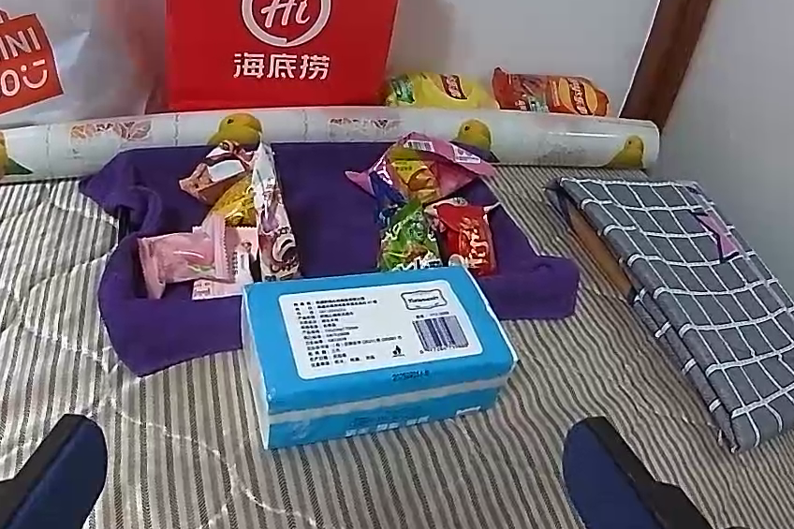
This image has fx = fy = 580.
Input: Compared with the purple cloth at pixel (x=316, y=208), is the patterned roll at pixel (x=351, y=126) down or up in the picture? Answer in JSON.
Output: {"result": "up"}
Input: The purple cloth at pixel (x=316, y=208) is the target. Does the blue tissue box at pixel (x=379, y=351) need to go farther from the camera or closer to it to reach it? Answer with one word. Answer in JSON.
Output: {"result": "farther"}
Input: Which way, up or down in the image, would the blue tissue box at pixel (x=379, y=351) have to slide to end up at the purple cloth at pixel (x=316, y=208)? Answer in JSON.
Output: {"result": "up"}
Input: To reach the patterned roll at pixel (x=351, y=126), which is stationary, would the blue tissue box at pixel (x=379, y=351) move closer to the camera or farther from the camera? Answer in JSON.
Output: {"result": "farther"}
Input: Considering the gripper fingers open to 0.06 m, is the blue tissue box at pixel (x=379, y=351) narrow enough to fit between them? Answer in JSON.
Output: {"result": false}
